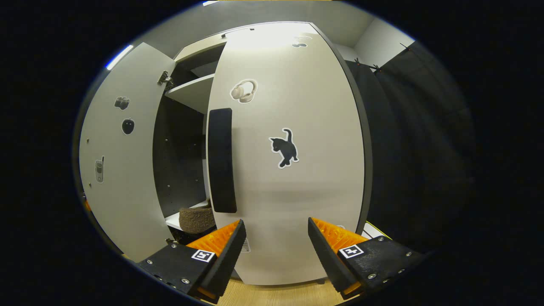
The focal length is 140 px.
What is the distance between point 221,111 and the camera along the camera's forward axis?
134 millimetres

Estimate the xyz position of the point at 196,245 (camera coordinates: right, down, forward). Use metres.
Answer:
(-0.061, 0.081, 0.074)

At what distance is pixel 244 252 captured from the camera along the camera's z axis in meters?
0.168

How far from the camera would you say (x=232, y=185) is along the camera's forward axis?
0.131 metres

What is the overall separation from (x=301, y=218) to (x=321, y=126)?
14.7 cm

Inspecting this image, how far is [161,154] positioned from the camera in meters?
0.329

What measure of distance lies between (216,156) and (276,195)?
0.308 feet

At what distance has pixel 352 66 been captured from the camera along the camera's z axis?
2.534 ft

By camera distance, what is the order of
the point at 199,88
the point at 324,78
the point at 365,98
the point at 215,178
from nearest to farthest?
1. the point at 215,178
2. the point at 324,78
3. the point at 199,88
4. the point at 365,98

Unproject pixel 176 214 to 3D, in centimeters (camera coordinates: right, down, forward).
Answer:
(-33.3, 22.7, 34.1)

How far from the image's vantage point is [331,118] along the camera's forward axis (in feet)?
0.578

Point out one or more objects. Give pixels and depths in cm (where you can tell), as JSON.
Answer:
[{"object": "shelves", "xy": [191, 92], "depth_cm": 34.3}, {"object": "brown shoe", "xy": [196, 219]}]

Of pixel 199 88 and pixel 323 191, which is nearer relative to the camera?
pixel 323 191

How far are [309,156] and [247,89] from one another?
0.142 m

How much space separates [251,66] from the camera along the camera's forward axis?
0.183m

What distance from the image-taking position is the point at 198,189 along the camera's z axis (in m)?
0.554

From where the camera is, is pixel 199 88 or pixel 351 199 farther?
pixel 199 88

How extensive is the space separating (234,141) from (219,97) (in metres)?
0.084
